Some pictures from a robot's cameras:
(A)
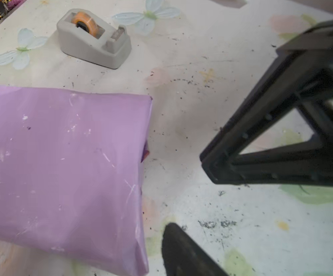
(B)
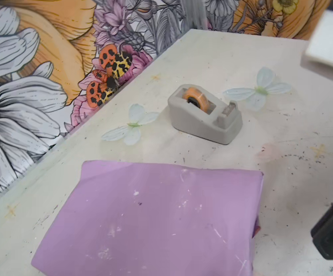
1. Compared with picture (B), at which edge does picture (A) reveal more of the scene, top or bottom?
bottom
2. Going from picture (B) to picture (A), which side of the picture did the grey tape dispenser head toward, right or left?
left
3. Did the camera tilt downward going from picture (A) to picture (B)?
no
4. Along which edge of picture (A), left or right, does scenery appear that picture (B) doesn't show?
right
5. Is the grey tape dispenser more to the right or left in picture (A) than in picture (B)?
left
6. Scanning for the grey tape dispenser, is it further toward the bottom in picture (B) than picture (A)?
yes
